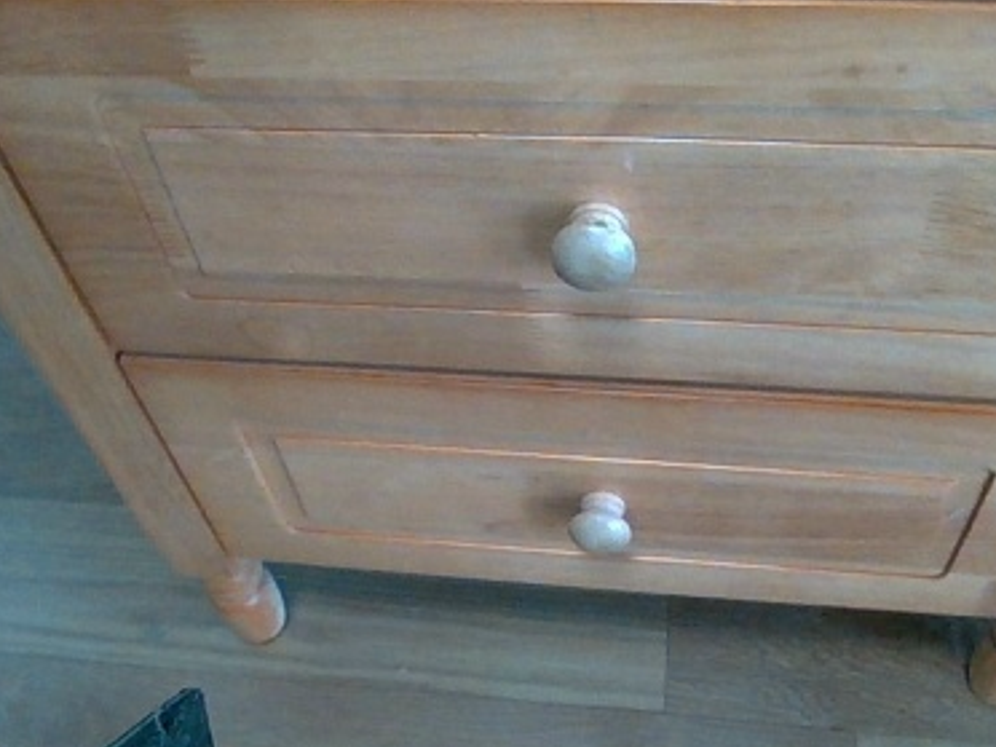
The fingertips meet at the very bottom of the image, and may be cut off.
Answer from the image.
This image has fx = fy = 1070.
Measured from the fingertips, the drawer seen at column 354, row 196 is 25.7 cm away.
